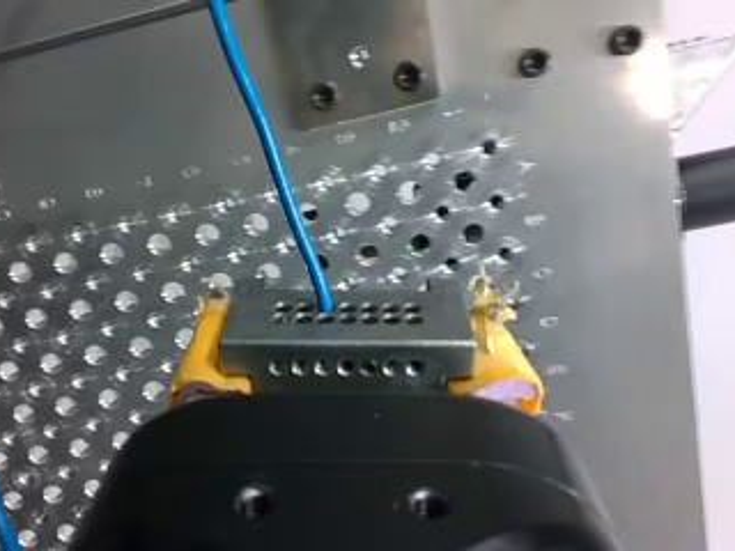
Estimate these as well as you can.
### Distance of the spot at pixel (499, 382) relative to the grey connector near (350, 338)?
25 millimeters

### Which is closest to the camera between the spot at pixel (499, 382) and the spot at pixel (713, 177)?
the spot at pixel (499, 382)

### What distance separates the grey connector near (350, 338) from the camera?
113 millimeters

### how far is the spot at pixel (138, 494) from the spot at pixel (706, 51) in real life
271 millimeters

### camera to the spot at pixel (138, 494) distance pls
74 millimeters

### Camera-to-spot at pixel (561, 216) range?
278 millimeters

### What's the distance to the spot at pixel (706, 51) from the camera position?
269 millimeters

